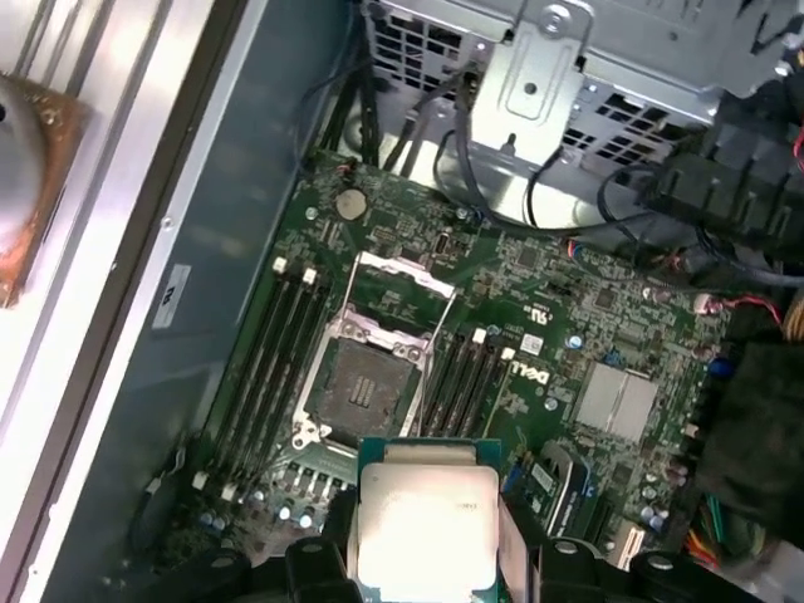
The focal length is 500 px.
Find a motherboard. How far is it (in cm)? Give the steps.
Pixel: (403, 317)
Opposite edges: (234, 353), (671, 513)
Apparent span = √((671 − 234)² + (513 − 353)²) = 465 px
True span ≈ 31.0 cm
Distance from the camera = focal length × true span ÷ apparent span = 500 × 31.0 ÷ 465 = 33.3 cm
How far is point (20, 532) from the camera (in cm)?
18.1
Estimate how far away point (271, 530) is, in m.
0.332
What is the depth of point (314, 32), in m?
0.270
